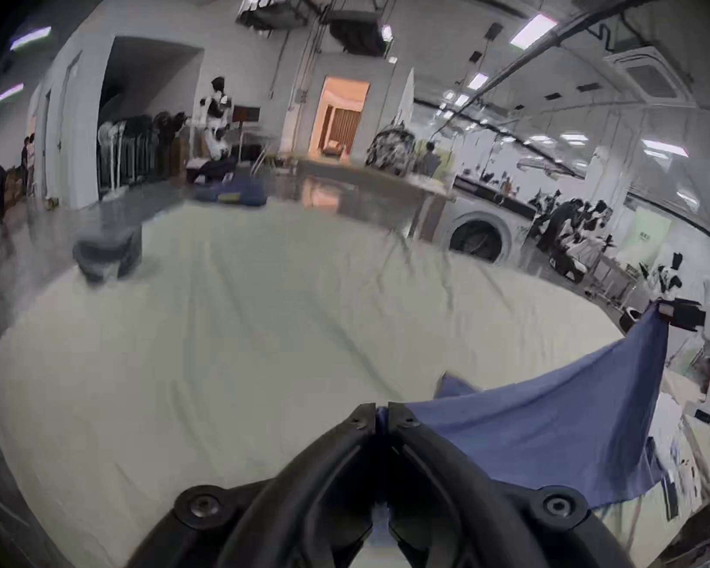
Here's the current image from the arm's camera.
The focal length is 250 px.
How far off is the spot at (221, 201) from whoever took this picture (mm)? 760 mm
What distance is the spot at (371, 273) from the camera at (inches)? 24.1 in
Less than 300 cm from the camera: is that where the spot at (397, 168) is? Yep
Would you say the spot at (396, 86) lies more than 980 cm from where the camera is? Nope
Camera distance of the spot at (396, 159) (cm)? 121.2 cm
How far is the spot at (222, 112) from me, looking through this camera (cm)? 256.9 cm
